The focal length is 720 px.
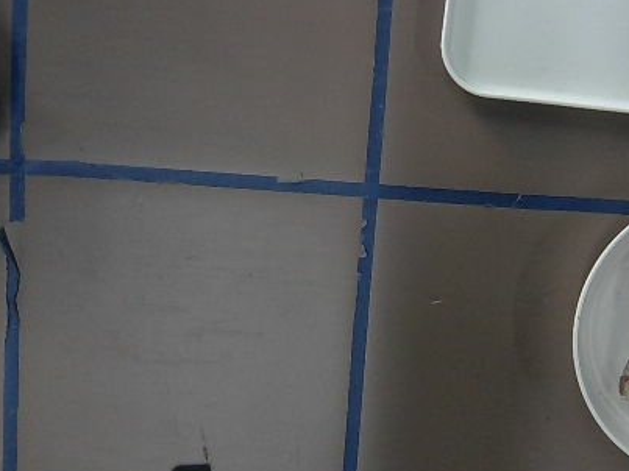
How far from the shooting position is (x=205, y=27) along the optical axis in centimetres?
48.6

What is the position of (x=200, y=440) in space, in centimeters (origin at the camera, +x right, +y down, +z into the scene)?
(-8.0, 14.4, 52.0)

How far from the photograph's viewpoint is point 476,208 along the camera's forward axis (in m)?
0.487

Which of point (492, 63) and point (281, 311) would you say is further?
point (281, 311)

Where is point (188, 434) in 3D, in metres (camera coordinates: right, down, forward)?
(-0.088, 0.140, 0.520)

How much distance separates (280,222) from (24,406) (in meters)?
0.222

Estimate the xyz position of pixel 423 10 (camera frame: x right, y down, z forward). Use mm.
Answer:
(72, -150, 474)

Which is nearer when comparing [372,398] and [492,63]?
[492,63]

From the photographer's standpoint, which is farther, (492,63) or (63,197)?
(63,197)

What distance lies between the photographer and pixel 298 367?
50.9 centimetres

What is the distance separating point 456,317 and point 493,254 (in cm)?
5.1

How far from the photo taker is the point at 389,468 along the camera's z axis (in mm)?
513

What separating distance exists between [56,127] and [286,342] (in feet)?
0.698

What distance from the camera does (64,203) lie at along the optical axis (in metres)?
0.507

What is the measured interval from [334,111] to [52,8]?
19.8 cm

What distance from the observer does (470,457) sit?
508 millimetres

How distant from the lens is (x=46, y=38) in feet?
1.621

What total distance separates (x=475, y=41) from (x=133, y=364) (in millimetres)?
322

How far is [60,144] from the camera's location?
502mm

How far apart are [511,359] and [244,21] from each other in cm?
29.4

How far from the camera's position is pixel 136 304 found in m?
0.512
